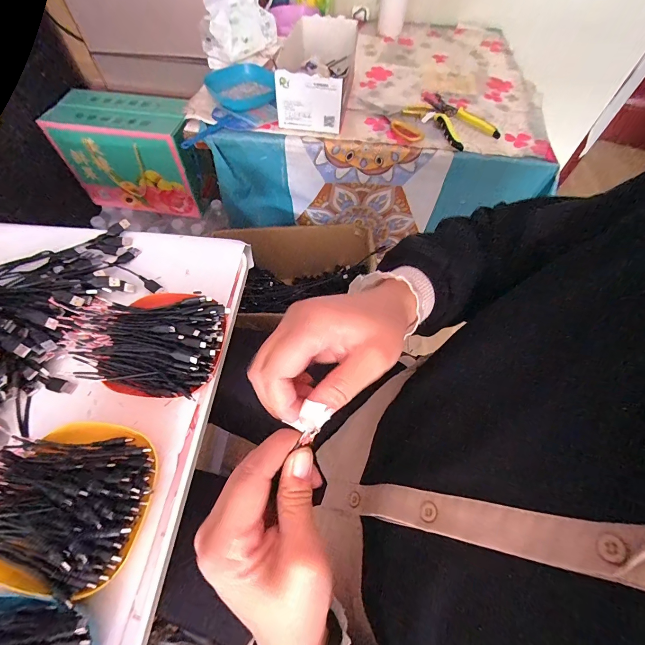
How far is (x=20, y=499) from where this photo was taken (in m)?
0.29

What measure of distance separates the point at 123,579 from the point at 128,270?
1.197ft

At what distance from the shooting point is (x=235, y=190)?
74.2 cm

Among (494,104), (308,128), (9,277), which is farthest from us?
(494,104)

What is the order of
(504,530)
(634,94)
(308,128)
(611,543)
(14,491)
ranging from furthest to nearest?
(634,94), (308,128), (14,491), (504,530), (611,543)

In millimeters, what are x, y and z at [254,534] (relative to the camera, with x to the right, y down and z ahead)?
(-36, 110, 168)

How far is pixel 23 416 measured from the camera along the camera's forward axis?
0.37 metres

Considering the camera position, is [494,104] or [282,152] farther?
[494,104]

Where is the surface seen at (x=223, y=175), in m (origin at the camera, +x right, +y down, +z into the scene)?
(-0.216, -0.319, 0.705)

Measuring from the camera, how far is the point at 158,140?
2.385ft

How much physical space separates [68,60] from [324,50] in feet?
2.10

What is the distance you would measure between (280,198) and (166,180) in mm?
313

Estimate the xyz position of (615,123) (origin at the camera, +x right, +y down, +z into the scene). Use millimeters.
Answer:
(1203, -817, 1331)

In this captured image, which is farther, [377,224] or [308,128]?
[377,224]

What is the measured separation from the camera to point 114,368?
0.37 metres

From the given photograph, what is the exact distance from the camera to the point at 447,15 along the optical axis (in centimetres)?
81.8

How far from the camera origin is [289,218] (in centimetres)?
82.2

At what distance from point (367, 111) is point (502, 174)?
29.5 cm

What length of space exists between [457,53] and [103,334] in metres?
0.97

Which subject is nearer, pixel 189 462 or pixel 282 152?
pixel 189 462

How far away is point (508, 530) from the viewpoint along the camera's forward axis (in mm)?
184

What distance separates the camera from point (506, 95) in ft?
2.31

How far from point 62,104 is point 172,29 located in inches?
13.11
